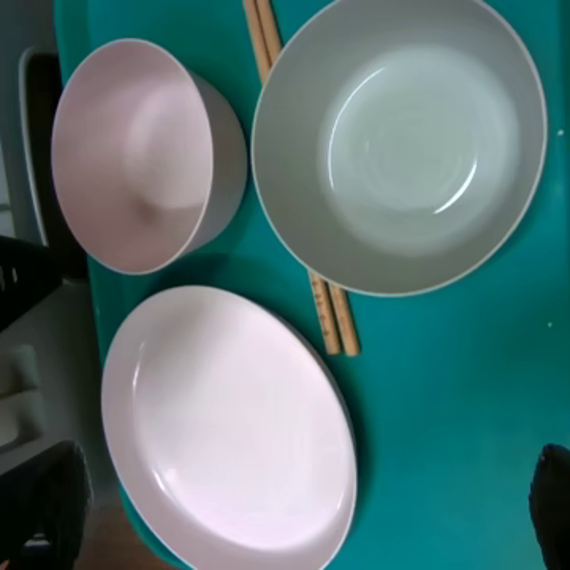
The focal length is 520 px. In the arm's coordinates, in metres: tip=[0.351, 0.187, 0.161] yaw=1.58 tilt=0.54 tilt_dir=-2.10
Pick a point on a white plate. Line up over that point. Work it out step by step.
White plate: at (225, 414)
Going straight down, the gripper lands at: (472, 309)
Error right in the picture ≈ -0.145 m
Error up in the picture ≈ -0.083 m
Picture right, in the arm's axes = (cos(yaw), sin(yaw)) = (cos(1.58), sin(1.58)) = (-0.009, 1.000)
Picture up, in the arm's axes = (-sin(yaw), cos(yaw)) = (-1.000, -0.009)
Move = error right × picture right + error up × picture up = -0.145 × (-0.009, 1.000) + (-0.083) × (-1.000, -0.009) = (0.084, -0.144) m
Target = tip + move = (0.351, 0.187) + (0.084, -0.144) = (0.435, 0.043) m
Length of the move = √(0.084² + (-0.144)²) = 0.167 m
Lined up already (within 0.02 m)? 0.167 ≥ 0.02, so no
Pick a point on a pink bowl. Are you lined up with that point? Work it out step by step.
Pink bowl: at (148, 141)
Going straight down, the gripper lands at: (472, 309)
Error right in the picture ≈ -0.196 m
Error up in the picture ≈ 0.084 m
Picture right, in the arm's axes = (cos(yaw), sin(yaw)) = (cos(1.58), sin(1.58)) = (-0.009, 1.000)
Picture up, in the arm's axes = (-sin(yaw), cos(yaw)) = (-1.000, -0.009)
Move = error right × picture right + error up × picture up = -0.196 × (-0.009, 1.000) + 0.084 × (-1.000, -0.009) = (-0.082, -0.197) m
Target = tip + move = (0.351, 0.187) + (-0.082, -0.197) = (0.269, -0.010) m
Length of the move = √((-0.082)² + (-0.197)²) = 0.213 m
Lined up (within 0.02 m)? 0.213 ≥ 0.02, so no
